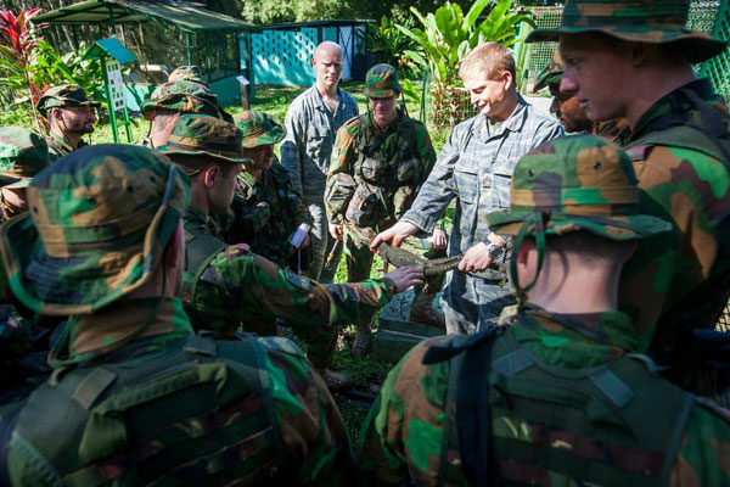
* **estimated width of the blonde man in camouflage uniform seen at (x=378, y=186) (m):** 0.49
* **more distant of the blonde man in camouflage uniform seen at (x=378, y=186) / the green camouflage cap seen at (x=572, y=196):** blonde man in camouflage uniform
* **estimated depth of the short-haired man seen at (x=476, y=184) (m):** 2.33
